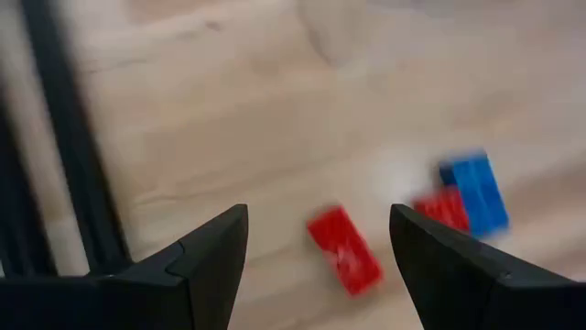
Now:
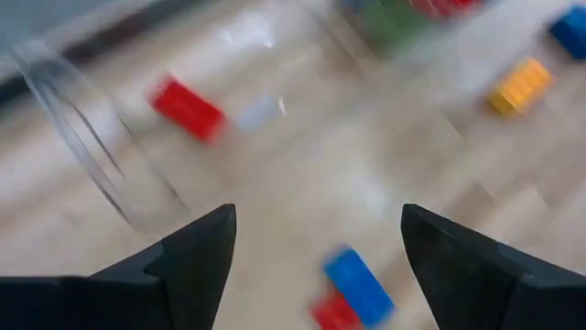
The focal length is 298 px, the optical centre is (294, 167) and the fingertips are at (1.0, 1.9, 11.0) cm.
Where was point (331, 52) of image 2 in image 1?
out of view
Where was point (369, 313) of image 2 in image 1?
[481, 218]
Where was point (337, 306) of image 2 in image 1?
[446, 204]
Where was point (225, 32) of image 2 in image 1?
out of view
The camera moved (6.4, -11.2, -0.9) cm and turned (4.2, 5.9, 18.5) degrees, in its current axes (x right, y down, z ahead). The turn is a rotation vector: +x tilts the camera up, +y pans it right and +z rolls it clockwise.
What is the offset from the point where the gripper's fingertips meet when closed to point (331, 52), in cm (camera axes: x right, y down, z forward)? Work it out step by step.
Match in image 1: out of view, so can't triangulate
Estimated depth ~ 31.6 cm
Right of the camera = (x - centre x) * depth / focal length = (331 - 294) * 31.6 / 298 = 3.9 cm
Down from the camera = (y - centre y) * depth / focal length = (52 - 167) * 31.6 / 298 = -12.2 cm
Offset = (right, down, depth) - fingertips = (3.9, -12.2, 31.6) - (1.0, 1.9, 11.0) = (2.9, -14.1, 20.6) cm
Would the fingertips close on that exact spot? no
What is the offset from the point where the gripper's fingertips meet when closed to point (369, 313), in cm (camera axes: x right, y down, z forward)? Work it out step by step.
Match in image 1: (481, 218)
Lens distortion: small
Without the rotation = (481, 218) rotated by (-4.2, -5.9, -18.5) degrees = (452, 182)
Shift in y = 182 - 313 = -131 px
Pixels from centre = 182 - 167 = 15 px
Depth = (focal length * move down - pixels from centre * move ahead) / shift = (298 * (-11.2) - 15 * (-0.9)) / (-131) = (-3337.6 - (-13.5)) / (-131) = -3324.1 / (-131) = 25.4 cm
Right of the camera = (x - centre x) * depth / focal length = (369 - 294) * 25.4 / 298 = 6.4 cm
Down from the camera = (y - centre y) * depth / focal length = (313 - 167) * 25.4 / 298 = 12.4 cm
Offset = (right, down, depth) - fingertips = (6.4, 12.4, 25.4) - (1.0, 1.9, 11.0) = (5.4, 10.5, 14.4) cm
Would the fingertips close on that exact spot? no
